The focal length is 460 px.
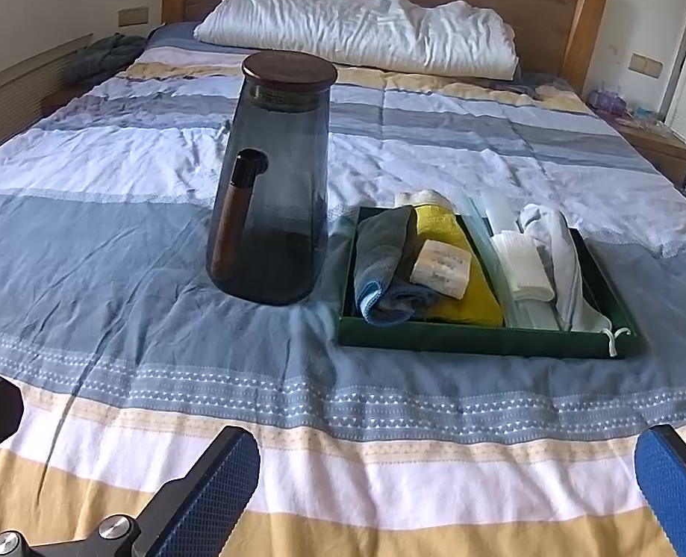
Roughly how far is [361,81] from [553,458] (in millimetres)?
1195

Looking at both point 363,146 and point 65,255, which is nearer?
point 65,255

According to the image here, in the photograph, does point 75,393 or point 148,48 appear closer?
point 75,393

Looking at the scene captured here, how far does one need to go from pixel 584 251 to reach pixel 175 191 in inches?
22.97

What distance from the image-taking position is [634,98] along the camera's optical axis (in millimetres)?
1697

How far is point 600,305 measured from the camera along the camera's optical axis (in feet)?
1.566

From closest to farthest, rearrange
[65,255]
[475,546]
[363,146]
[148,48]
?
1. [475,546]
2. [65,255]
3. [363,146]
4. [148,48]

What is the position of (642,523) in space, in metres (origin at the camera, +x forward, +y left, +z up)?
(0.271, -0.225, -0.196)

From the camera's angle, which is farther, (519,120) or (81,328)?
(519,120)

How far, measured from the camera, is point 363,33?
129.3cm

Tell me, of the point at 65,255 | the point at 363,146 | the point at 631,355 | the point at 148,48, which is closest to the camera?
the point at 631,355

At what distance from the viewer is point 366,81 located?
1.277 meters

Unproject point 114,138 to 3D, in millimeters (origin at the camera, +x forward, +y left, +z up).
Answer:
(866, 497, 290)

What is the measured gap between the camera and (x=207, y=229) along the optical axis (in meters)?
0.577

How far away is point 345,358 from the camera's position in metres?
0.415

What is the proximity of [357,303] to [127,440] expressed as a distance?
0.783ft

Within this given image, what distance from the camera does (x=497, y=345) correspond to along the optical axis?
1.370 feet

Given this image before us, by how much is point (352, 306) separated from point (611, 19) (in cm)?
191.1

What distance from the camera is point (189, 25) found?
59.50 inches

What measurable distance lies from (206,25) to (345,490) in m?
1.525

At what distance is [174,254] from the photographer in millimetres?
529

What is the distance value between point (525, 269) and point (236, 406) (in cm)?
32.5

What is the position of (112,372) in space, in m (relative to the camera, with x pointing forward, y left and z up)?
(0.386, 0.218, -0.081)
